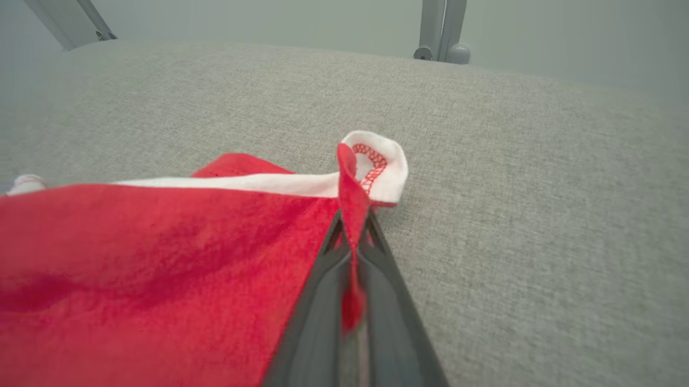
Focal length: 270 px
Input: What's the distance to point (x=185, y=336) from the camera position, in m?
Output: Around 0.089 m.
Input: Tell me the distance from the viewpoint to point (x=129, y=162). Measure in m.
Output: Estimated at 0.159 m.
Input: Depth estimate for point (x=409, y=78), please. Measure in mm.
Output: That's 198 mm.
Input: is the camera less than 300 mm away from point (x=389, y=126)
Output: yes
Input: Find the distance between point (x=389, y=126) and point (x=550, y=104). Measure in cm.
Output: Roughly 10.3 cm.
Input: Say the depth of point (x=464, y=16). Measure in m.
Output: 0.442 m or so.
